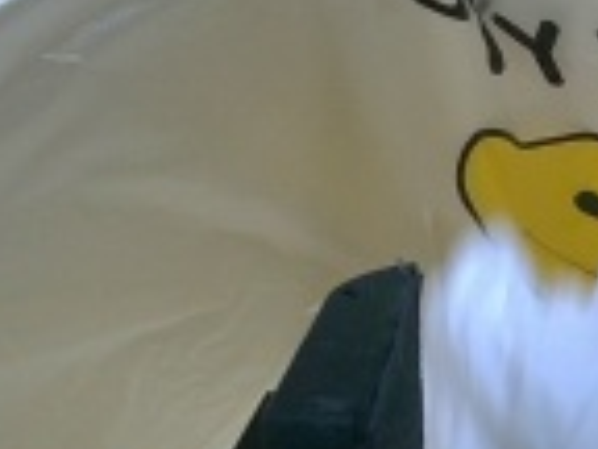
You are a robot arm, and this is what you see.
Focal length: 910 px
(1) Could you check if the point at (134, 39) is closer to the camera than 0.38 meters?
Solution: Yes
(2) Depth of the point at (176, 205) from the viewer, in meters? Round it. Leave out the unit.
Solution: 0.18
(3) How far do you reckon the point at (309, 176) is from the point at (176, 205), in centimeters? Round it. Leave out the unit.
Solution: 4
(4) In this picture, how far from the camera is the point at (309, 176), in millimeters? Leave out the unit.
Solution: 204
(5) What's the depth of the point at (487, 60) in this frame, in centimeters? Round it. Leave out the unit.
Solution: 17
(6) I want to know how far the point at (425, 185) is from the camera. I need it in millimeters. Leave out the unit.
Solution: 218
